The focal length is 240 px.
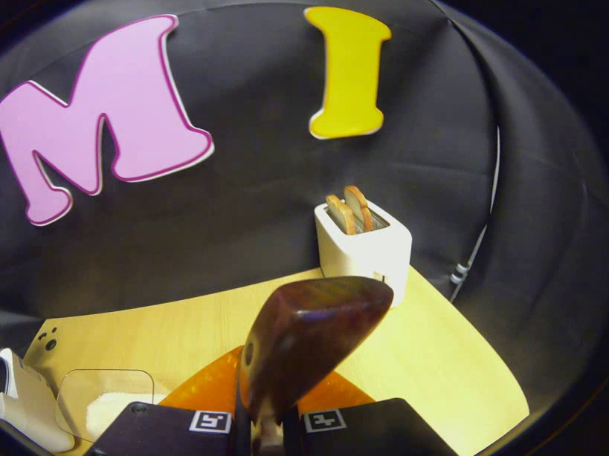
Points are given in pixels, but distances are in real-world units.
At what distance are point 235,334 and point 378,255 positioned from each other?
0.299 metres

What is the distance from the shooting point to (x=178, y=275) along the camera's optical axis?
44.0 centimetres

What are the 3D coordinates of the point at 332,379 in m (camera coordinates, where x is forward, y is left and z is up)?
(0.093, -0.018, -0.080)

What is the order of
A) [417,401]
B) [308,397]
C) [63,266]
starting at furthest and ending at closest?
1. [63,266]
2. [417,401]
3. [308,397]

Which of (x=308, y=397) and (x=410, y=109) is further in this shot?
(x=410, y=109)

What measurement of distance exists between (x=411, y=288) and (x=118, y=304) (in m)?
0.679

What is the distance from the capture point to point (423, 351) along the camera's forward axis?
0.307m

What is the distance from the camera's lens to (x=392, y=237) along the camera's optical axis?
0.346 metres

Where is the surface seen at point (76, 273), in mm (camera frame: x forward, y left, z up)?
(327, 478, -102)

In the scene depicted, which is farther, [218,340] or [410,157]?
[410,157]

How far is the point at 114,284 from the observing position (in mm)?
389

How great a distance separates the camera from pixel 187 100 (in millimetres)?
253

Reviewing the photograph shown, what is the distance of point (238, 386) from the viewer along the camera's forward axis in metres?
0.081

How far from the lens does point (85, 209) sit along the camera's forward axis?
0.268 metres

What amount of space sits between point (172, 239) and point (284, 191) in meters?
0.225

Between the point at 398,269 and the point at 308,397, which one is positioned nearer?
the point at 308,397

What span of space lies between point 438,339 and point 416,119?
1.507ft

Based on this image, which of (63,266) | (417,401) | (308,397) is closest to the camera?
(308,397)

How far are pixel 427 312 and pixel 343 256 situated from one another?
222 mm

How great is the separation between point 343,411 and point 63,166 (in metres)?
0.436

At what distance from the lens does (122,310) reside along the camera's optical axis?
1.453 feet

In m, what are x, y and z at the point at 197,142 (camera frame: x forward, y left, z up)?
(0.294, 0.143, 0.141)

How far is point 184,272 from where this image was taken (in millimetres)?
440
